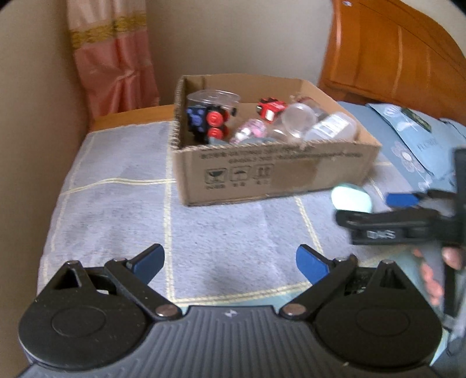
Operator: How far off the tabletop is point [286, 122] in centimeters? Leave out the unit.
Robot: 3.9
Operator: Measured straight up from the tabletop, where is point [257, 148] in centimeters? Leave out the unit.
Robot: 7.4
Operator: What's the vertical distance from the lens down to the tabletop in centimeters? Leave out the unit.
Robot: 18.7
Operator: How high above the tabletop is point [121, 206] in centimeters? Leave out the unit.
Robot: 0.0
